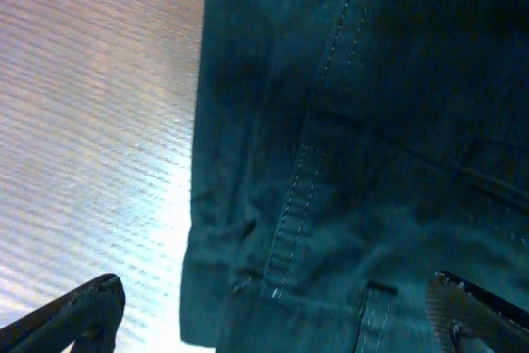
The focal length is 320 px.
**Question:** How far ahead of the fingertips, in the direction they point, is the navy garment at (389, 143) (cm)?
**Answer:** About 5.8 cm

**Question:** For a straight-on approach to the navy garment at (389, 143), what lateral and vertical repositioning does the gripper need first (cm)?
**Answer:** Right by 4.9 cm / up by 2.5 cm

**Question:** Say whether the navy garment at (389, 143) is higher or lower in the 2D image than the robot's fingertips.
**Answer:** Higher

